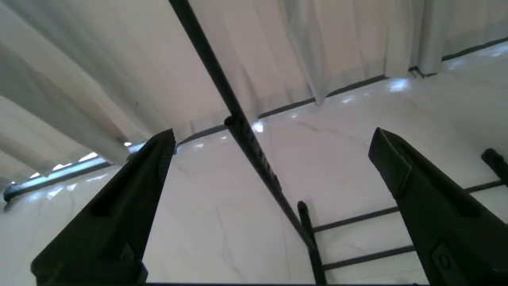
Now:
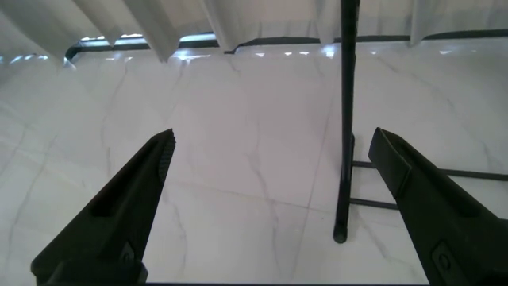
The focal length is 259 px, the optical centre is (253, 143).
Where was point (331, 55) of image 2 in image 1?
[261, 129]
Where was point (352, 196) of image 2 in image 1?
[323, 263]
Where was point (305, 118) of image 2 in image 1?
[258, 198]
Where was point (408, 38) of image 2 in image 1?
[314, 100]
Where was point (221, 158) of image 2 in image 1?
[197, 266]
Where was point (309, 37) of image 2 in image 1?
hidden
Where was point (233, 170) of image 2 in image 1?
[212, 274]
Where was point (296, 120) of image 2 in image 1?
[252, 202]
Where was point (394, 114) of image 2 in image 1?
[328, 169]
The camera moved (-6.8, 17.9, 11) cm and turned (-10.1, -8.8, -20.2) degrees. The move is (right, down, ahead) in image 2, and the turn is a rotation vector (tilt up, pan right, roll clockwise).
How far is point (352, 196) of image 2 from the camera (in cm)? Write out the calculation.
Same point in image 1: (323, 263)
Lens distortion: small
Without the rotation = (323, 263) rotated by (10.1, 8.8, 20.2) degrees = (323, 238)
Shift in y = 238 - 196 = 42 px
Pixels from centre = 238 - 143 = 95 px
Depth = (focal length * move down - pixels from centre * move ahead) / shift = (259 * 17.9 - 95 * 11) / 42 = (4636.1 - 1045) / 42 = 3591.1 / 42 = 85.5 cm
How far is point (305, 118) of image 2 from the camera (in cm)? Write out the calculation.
Same point in image 1: (258, 198)
Lens distortion: small
Without the rotation = (258, 198) rotated by (10.1, 8.8, 20.2) degrees = (286, 158)
Shift in y = 158 - 118 = 40 px
Pixels from centre = 158 - 143 = 15 px
Depth = (focal length * move down - pixels from centre * move ahead) / shift = (259 * 17.9 - 15 * 11) / 40 = (4636.1 - 165) / 40 = 4471.1 / 40 = 111.8 cm
